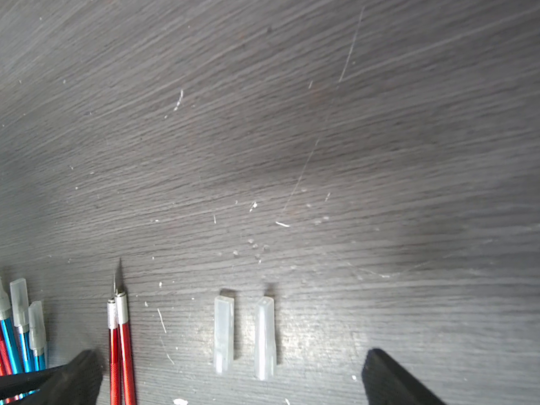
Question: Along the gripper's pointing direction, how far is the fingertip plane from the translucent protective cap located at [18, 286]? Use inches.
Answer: Looks like 5.5 inches.

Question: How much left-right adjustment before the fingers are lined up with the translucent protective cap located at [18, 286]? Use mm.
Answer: Should be 215 millimeters to the left.

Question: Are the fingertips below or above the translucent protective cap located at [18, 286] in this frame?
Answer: In the frame, the fingertips are below the translucent protective cap located at [18, 286].

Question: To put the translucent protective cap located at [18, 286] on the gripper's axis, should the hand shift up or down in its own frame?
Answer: Move down.

